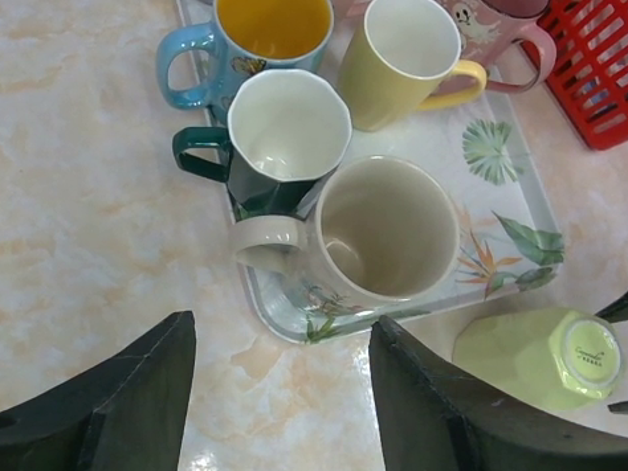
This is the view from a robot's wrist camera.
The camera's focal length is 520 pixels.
[INFO] approach-axis distance from the gripper tips to the tray near (471, 146): 34 centimetres
[INFO] the beige mug near (376, 242) sideways correction: 8 centimetres to the right
[INFO] fingertip plane to the yellow mug near (403, 53): 33 centimetres
[INFO] claw tip to the blue mug near (273, 13) distance: 32 centimetres
